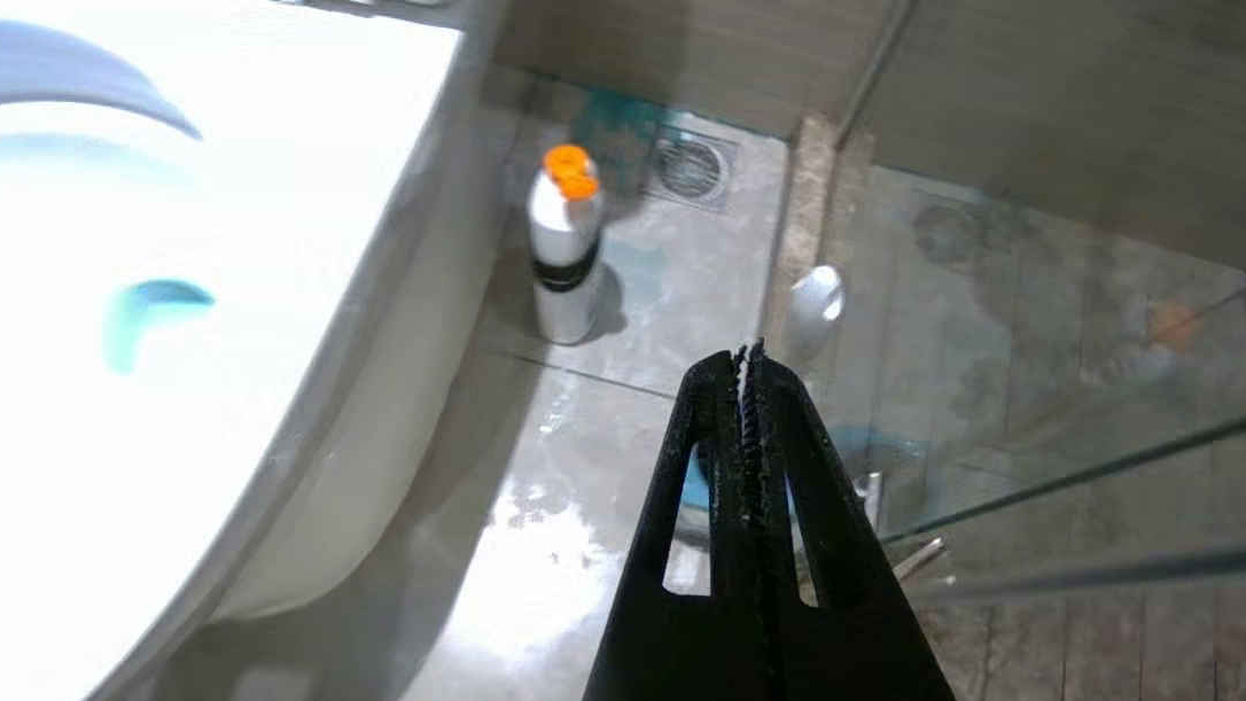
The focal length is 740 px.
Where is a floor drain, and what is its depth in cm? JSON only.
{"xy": [690, 156], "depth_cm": 89.5}
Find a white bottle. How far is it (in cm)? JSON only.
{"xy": [567, 199], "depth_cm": 57.2}
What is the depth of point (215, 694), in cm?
66.9
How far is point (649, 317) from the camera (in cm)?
82.6
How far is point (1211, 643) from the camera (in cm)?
77.5
